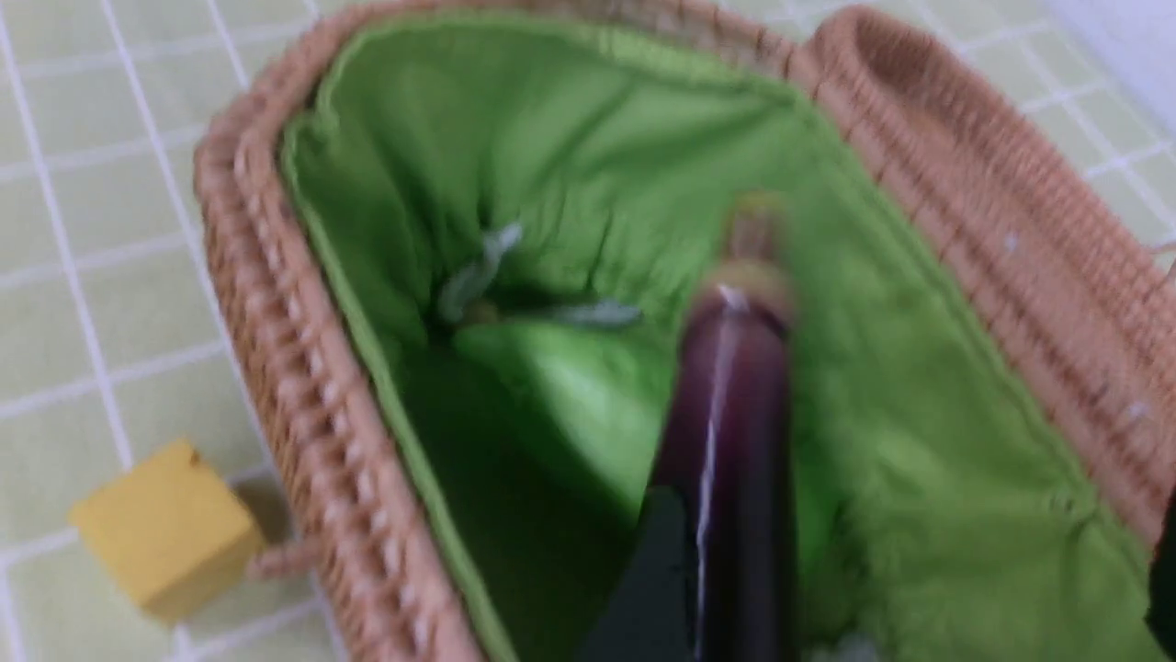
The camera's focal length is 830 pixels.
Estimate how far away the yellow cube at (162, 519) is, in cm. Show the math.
Real size ≈ 4.4 cm
Edges: (128, 471), (216, 595)
Size in pixels = √((216 − 128)² + (595 − 471)²) = 152 px
Depth = focal length × real size / size in pixels = 830 × 4.4 / 152 = 24.0 cm
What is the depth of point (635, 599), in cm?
8.7
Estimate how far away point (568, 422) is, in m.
0.25
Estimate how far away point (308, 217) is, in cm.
18.0
